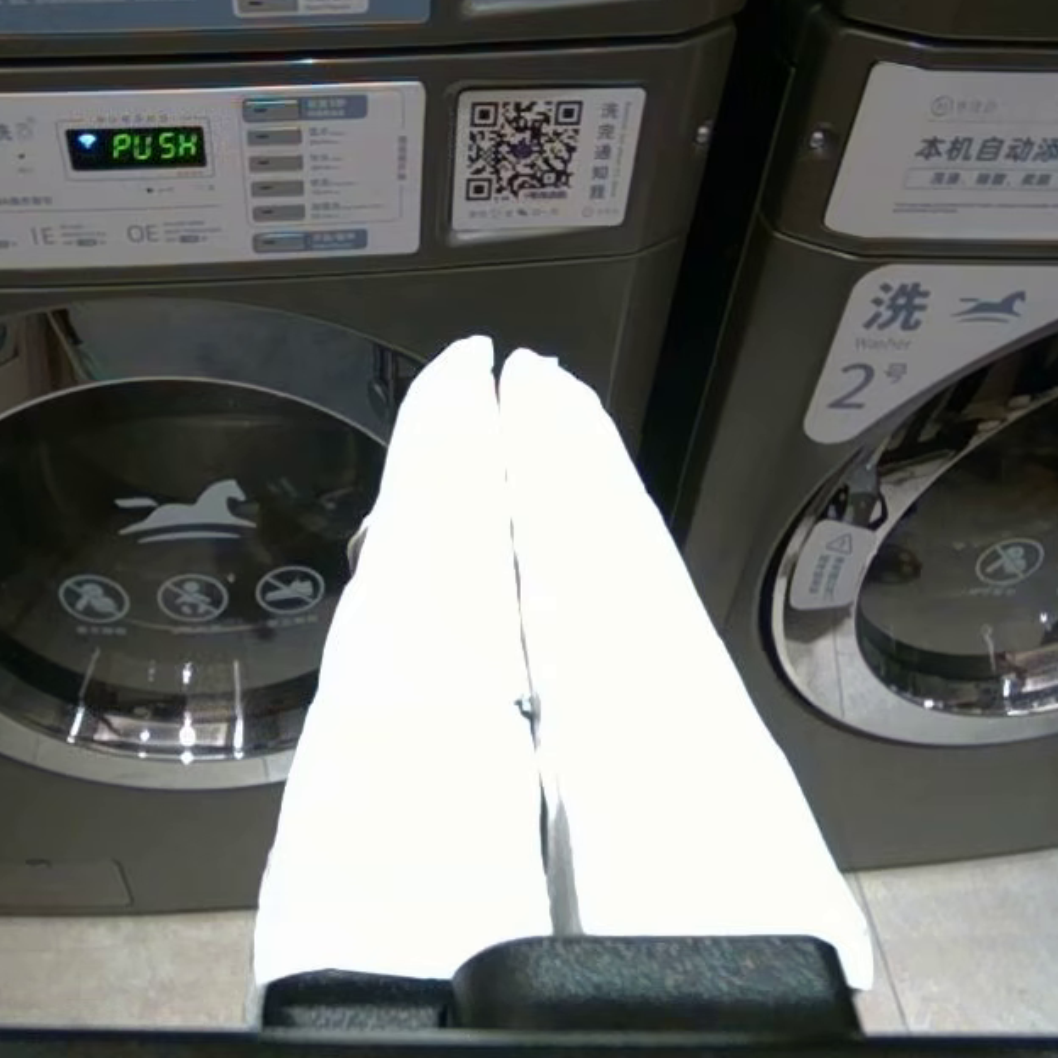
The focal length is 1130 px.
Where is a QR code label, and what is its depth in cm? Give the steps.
Pixel: (548, 139)
Edges: (460, 161), (633, 157)
Size in pixels = sqrt((633 - 460)^2 + (161 - 157)^2) = 173 px
Physical size: about 9.6 cm
Distance = focal length * physical size / size in pixels = 1130 * 9.6 / 173 = 62.7 cm
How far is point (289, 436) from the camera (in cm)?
75.5
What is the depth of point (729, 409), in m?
0.790
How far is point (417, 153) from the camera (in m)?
0.595
